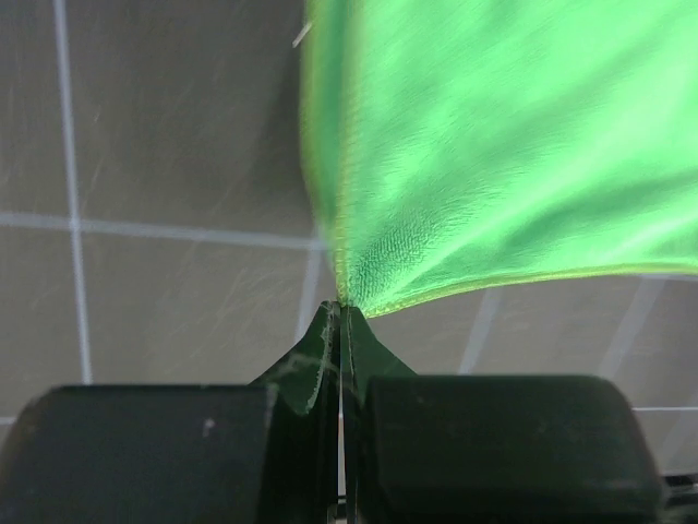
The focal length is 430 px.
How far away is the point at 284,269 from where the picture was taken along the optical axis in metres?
0.21

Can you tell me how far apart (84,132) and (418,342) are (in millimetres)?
187

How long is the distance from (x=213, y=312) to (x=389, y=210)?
0.11 m

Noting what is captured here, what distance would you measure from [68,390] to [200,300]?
0.583ft

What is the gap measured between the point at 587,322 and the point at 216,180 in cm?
23.0

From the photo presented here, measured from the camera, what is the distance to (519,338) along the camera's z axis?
0.26 meters

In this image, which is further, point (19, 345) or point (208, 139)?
point (19, 345)

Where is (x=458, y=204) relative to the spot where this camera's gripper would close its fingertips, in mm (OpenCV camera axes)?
(43, -40, 8)

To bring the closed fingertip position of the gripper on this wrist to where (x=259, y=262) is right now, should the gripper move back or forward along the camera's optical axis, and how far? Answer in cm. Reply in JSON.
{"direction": "forward", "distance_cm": 5.3}

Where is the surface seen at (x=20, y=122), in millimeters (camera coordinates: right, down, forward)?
(-124, -53, 159)

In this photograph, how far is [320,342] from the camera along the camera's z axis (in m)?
0.11

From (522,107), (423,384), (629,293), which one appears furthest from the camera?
(629,293)

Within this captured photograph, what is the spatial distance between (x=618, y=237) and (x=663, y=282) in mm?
105

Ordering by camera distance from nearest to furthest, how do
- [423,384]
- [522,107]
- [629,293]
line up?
[423,384]
[522,107]
[629,293]

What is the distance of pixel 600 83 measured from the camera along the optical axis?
157 mm

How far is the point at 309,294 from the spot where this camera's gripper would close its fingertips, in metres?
0.07

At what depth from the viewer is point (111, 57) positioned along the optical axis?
0.16 m

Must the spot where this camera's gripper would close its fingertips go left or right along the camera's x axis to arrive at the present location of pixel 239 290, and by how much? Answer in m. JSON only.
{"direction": "left", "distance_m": 0.050}

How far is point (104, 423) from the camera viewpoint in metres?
0.03

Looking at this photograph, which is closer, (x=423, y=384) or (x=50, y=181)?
(x=423, y=384)

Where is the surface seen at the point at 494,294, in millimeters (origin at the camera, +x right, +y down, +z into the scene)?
(80, 17, 238)

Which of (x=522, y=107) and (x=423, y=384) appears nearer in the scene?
(x=423, y=384)

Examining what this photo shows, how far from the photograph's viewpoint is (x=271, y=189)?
0.19 m

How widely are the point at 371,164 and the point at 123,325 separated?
5.59 inches

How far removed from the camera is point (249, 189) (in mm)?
187

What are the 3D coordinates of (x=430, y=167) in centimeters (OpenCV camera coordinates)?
(2.8, -3.4, 15.1)

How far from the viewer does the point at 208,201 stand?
0.19 meters
